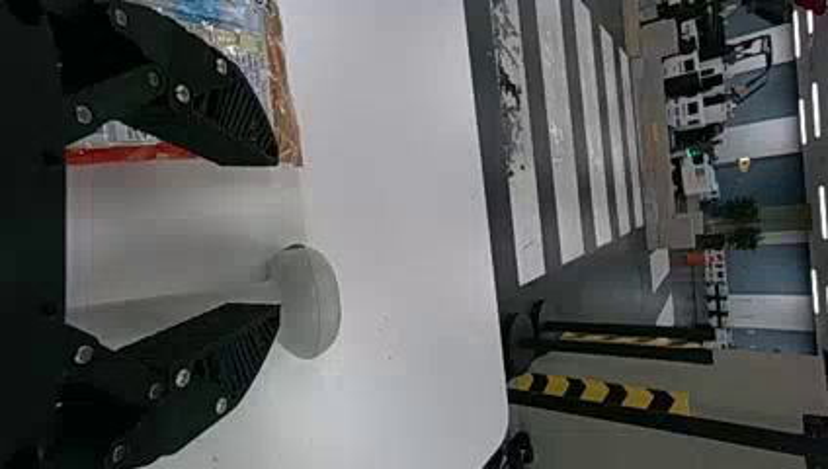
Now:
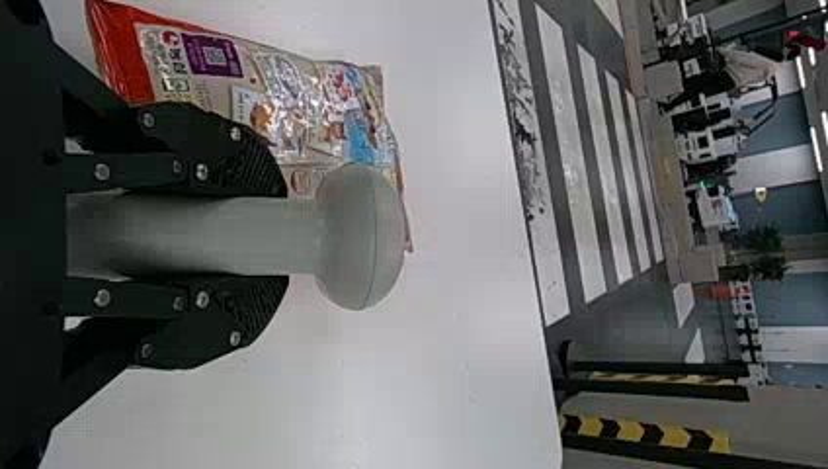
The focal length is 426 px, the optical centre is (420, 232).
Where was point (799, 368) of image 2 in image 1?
[761, 333]
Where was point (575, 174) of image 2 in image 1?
[560, 133]
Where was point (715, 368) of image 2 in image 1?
[684, 331]
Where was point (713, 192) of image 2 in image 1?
[698, 160]
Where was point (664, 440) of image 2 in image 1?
[627, 401]
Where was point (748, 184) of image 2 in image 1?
[733, 154]
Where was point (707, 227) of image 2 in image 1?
[689, 196]
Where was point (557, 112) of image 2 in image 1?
[546, 65]
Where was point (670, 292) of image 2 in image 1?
[647, 257]
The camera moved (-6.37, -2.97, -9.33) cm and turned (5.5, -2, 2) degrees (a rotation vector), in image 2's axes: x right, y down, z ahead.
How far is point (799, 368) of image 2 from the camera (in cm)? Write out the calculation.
Match in image 1: (761, 333)
Lens distortion: small
Corrected for the turn = (761, 333) rotated by (-5.5, 2, -2) degrees = (800, 368)
Shift in x = 800 − 799 = 1 px, too small to triangulate
Estimated depth ≈ 1107.2 cm
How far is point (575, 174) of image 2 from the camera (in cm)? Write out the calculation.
Match in image 1: (560, 133)
Lens distortion: small
Corrected for the turn = (560, 133) rotated by (-5.5, 2, -2) degrees = (571, 169)
Shift in y = 169 − 174 = -5 px, too small to triangulate
Estimated depth ≈ 324.9 cm
